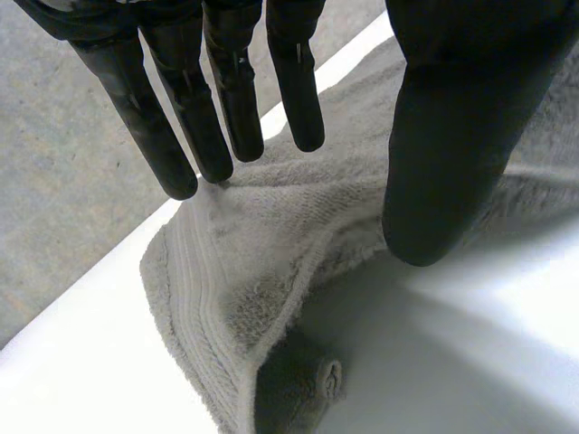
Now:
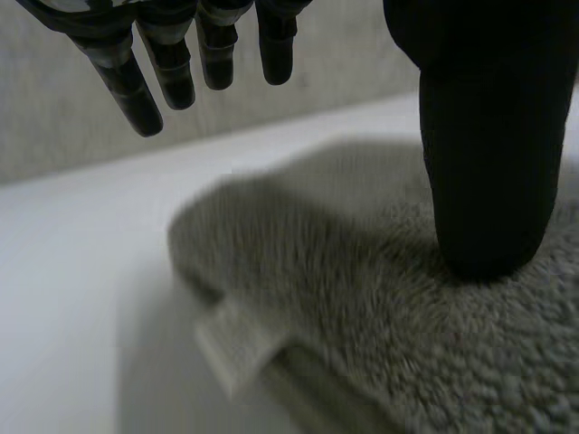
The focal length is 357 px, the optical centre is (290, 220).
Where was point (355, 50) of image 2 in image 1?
out of view
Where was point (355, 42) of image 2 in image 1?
out of view
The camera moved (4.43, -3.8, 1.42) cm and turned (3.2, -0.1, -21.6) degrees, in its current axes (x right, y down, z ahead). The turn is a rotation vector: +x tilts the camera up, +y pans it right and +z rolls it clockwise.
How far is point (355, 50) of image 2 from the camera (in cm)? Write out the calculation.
Match in image 1: out of view, so can't triangulate
Depth ≈ 70.3 cm
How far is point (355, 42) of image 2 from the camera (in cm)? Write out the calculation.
Match in image 1: out of view, so can't triangulate
Depth ≈ 69.9 cm
